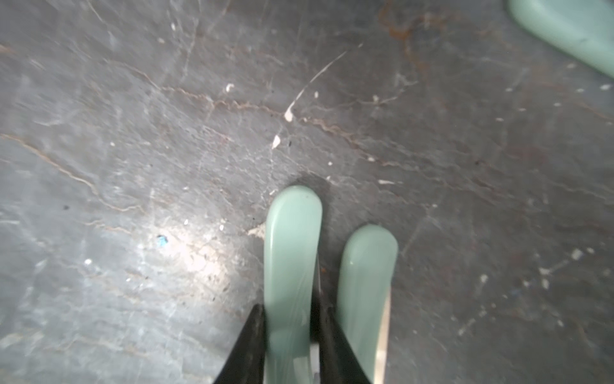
<question>Distance, the point at (387,359) to the point at (546,327) (millimetres)?</question>
<answer>Best guess: 82 mm.</answer>
<question>How far is the point at (355,135) from where the picture was taken (millimetres)?</question>
<answer>Its depth is about 99 mm.</answer>
<question>How far apart are the point at (188,107) and the point at (210,86) in real space, point to point (millimetres)?</question>
<answer>I get 13 mm.</answer>
<question>i need the depth for the point at (532,321)
Answer in millimetres.</question>
<answer>Estimated at 108 mm.</answer>
<question>Does the point at (210,86) sit beyond the 60 mm mark from the camera? (Y/N)</question>
<answer>Y</answer>
<question>Where along the depth axis is the point at (387,359), counting from the camera (millimetres)?</question>
<answer>Somewhere near 105 mm.</answer>
